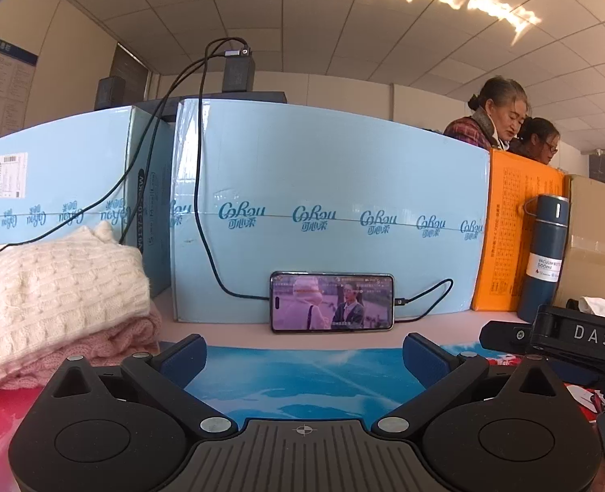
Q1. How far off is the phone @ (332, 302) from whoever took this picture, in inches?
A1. It's 14.4in away.

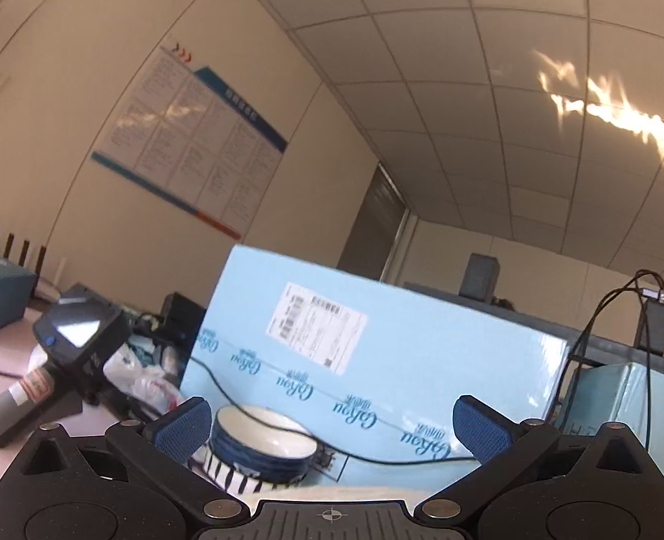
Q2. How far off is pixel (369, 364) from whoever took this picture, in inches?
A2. It's 15.5in away.

